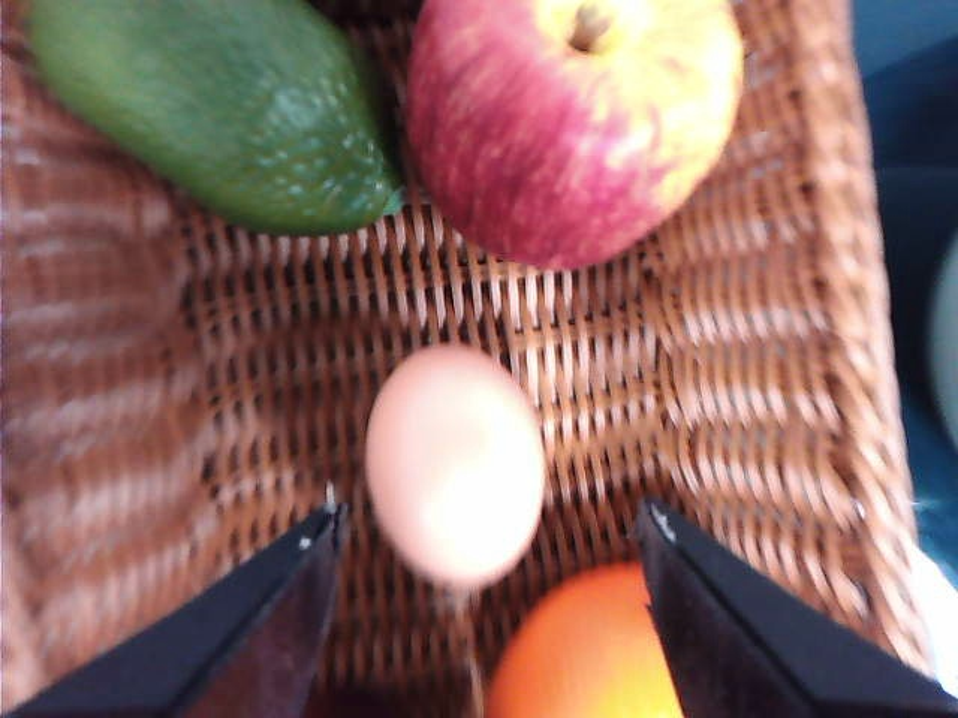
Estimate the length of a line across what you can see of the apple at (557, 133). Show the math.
Actual size ≈ 6.6 cm
Opposite edges: (409, 133), (728, 133)
Size in the image = 728 − 409 = 319 px
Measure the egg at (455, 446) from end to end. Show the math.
Actual size ≈ 6.0 cm
Opposite edges: (455, 346), (455, 590)
Size in the image = 590 − 346 = 244 px
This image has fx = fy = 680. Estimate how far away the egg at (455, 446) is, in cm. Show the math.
Depth = focal length × actual size / size in the image = 680 × 6.0 / 244 = 16.7 cm
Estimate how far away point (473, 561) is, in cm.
16.0
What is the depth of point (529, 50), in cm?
12.3
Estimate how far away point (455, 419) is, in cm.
15.5
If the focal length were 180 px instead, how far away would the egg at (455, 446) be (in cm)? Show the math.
Depth = focal length × actual size / size in the image = 180 × 6.0 / 244 = 4.4 cm
